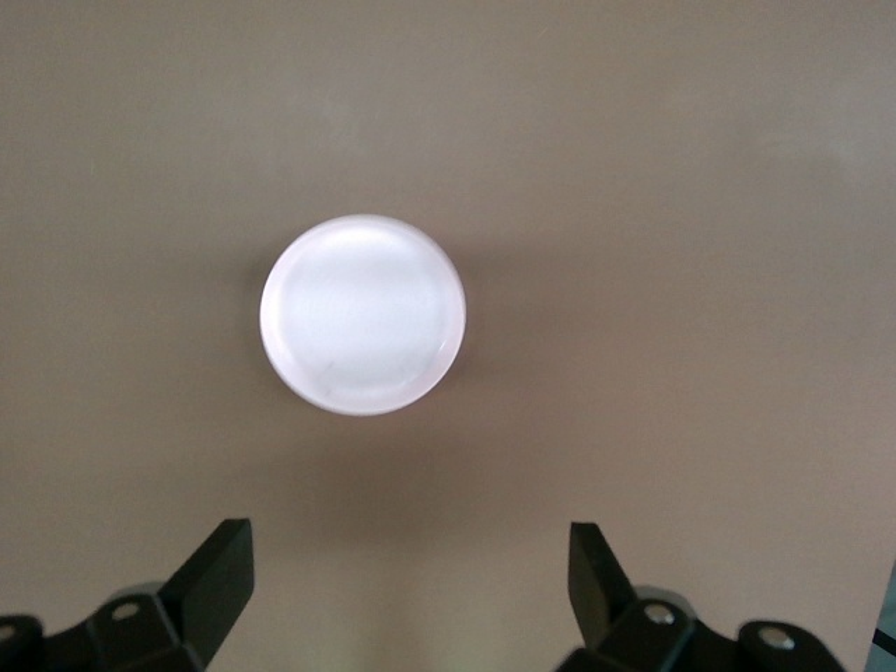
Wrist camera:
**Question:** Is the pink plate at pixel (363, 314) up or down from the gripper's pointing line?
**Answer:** up

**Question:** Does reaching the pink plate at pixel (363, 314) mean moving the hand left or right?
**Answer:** left

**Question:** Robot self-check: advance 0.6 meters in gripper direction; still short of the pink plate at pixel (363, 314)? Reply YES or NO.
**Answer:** NO

